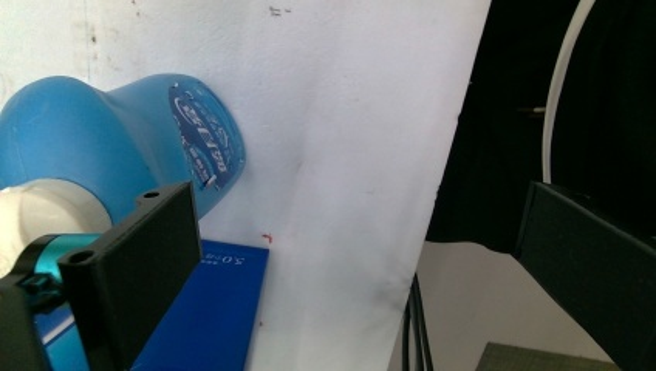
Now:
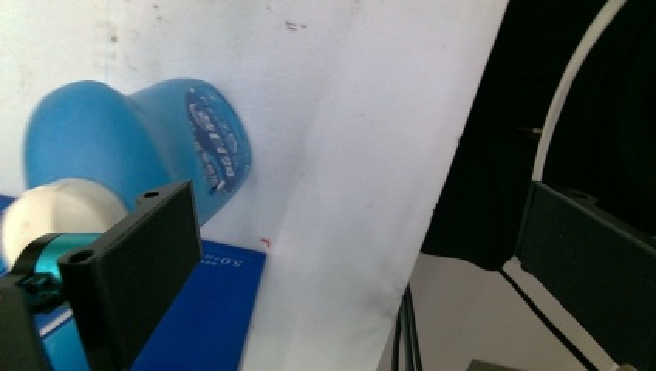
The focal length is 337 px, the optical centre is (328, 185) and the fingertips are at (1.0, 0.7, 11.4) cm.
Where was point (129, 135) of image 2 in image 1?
[105, 132]
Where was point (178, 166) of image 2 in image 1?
[163, 162]
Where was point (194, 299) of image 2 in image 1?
[196, 300]
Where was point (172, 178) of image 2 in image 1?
[156, 174]
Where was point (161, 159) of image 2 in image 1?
[142, 156]
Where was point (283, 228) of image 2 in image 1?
[284, 222]
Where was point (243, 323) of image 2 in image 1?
[248, 322]
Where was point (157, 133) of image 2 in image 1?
[137, 129]
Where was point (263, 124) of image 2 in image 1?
[255, 116]
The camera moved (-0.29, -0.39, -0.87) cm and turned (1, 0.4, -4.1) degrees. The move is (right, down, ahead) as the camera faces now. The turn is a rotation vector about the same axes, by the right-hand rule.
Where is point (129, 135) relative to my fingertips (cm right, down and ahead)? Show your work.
Same point in image 1: (105, 132)
Lens distortion: small
With the camera's turn undone = (105, 132) rotated by (-1, -0.4, 4.1) degrees = (106, 122)
Disparity in x = 106 - 129 = -23 px
Pixels from centre = 106 - 328 = -222 px
Depth = (focal length * move right - pixels from centre * move ahead) / disparity = (337 * (-0.29) - (-222) * (-0.87)) / (-23) = (-97.73 - 193.14) / (-23) = -290.87 / (-23) = 12.6 cm
Right of the camera = (x - centre x) * depth / focal length = (129 - 328) * 12.6 / 337 = -7.4 cm
Down from the camera = (y - centre y) * depth / focal length = (135 - 185) * 12.6 / 337 = -1.9 cm
Offset = (right, down, depth) - fingertips = (-7.4, -1.9, 12.6) - (1.0, 0.7, 11.4) = (-8.4, -2.6, 1.2) cm
Between the fingers? no
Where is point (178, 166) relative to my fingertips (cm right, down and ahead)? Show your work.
Same point in image 1: (163, 162)
Lens distortion: small
With the camera's turn undone = (163, 162) rotated by (-1, -0.4, 4.1) degrees = (162, 156)
Disparity in x = 162 - 178 = -16 px
Pixels from centre = 162 - 328 = -166 px
Depth = (focal length * move right - pixels from centre * move ahead) / disparity = (337 * (-0.29) - (-166) * (-0.87)) / (-16) = (-97.73 - 144.42) / (-16) = -242.15 / (-16) = 15.1 cm
Right of the camera = (x - centre x) * depth / focal length = (178 - 328) * 15.1 / 337 = -6.7 cm
Down from the camera = (y - centre y) * depth / focal length = (166 - 185) * 15.1 / 337 = -0.9 cm
Offset = (right, down, depth) - fingertips = (-6.7, -0.9, 15.1) - (1.0, 0.7, 11.4) = (-7.7, -1.6, 3.7) cm
Between the fingers? no
